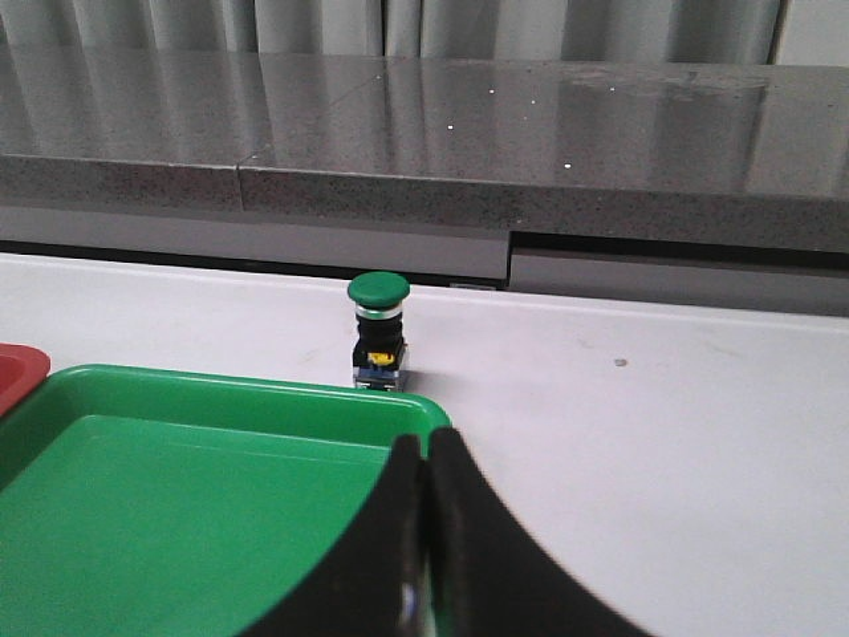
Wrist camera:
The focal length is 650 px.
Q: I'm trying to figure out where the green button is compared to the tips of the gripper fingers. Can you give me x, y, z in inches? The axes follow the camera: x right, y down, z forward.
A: (-1.1, -1.5, 10.8)
